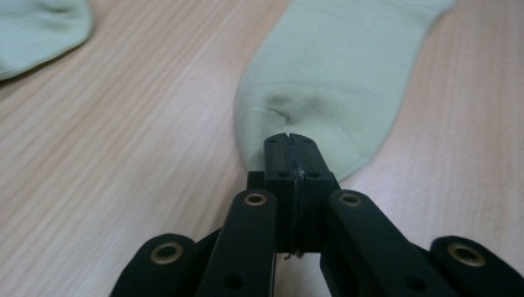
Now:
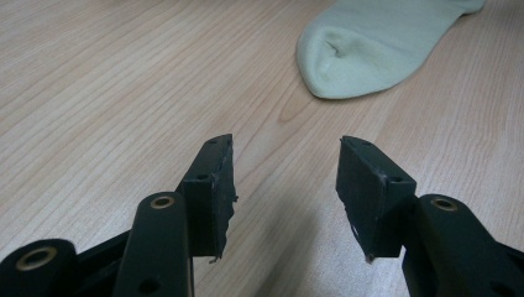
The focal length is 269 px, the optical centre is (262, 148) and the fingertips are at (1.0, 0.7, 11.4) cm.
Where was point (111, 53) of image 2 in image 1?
out of view
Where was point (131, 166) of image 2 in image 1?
out of view
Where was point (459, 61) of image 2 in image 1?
[442, 83]
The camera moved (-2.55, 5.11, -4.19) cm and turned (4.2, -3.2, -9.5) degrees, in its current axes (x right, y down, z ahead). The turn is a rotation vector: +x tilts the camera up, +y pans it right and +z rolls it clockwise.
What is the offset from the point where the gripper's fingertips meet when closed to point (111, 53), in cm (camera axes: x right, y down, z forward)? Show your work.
Same point in image 1: out of view, so can't triangulate
Estimated depth ~ 16.5 cm
Right of the camera = (x - centre x) * depth / focal length = (111 - 262) * 16.5 / 269 = -9.3 cm
Down from the camera = (y - centre y) * depth / focal length = (53 - 148) * 16.5 / 269 = -5.8 cm
Offset = (right, down, depth) - fingertips = (-9.3, -5.8, 16.5) - (1.0, 0.7, 11.4) = (-10.3, -6.5, 5.1) cm
Is that point where the fingertips would close? no
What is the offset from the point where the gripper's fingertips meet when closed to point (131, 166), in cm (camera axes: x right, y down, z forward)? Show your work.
Same point in image 1: out of view, so can't triangulate
Estimated depth ~ 12.7 cm
Right of the camera = (x - centre x) * depth / focal length = (131 - 262) * 12.7 / 269 = -6.2 cm
Down from the camera = (y - centre y) * depth / focal length = (166 - 148) * 12.7 / 269 = 0.8 cm
Offset = (right, down, depth) - fingertips = (-6.2, 0.8, 12.7) - (1.0, 0.7, 11.4) = (-7.2, 0.1, 1.3) cm
Is that point where the fingertips would close? no
